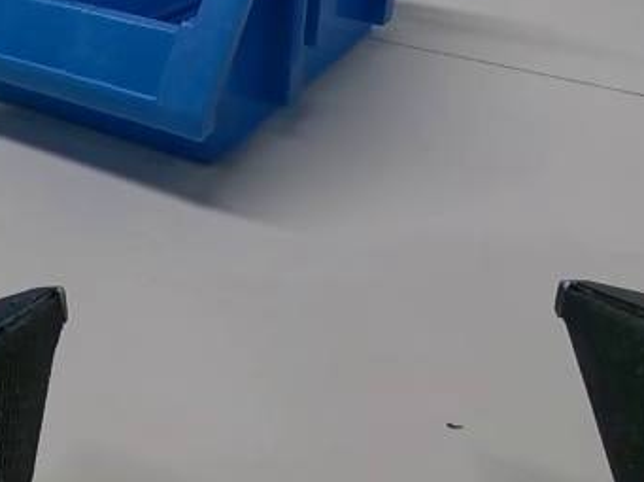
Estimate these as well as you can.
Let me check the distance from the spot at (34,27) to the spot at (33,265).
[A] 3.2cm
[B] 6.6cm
[B] 6.6cm
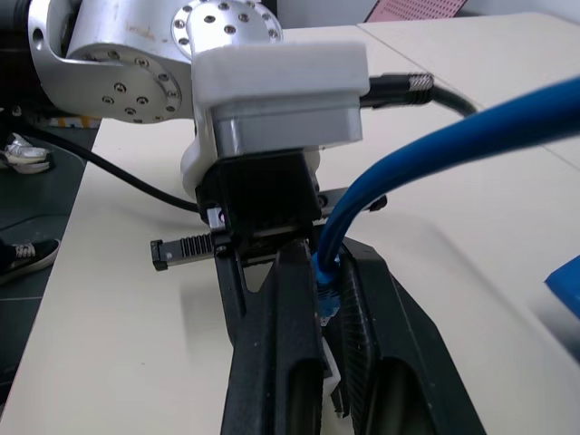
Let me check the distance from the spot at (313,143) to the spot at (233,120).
2.2cm
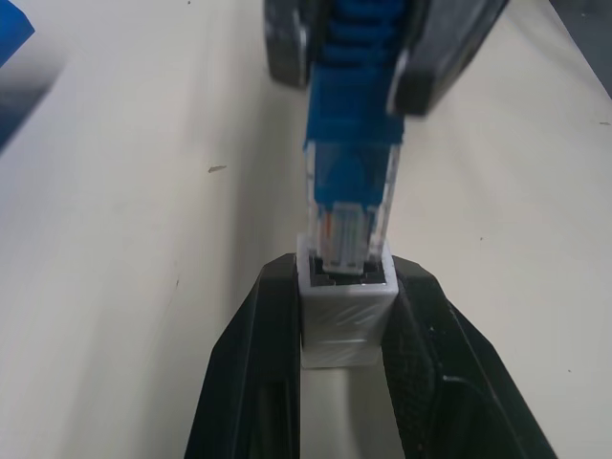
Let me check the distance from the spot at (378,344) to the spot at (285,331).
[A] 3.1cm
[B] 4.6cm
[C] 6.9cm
[A] 3.1cm
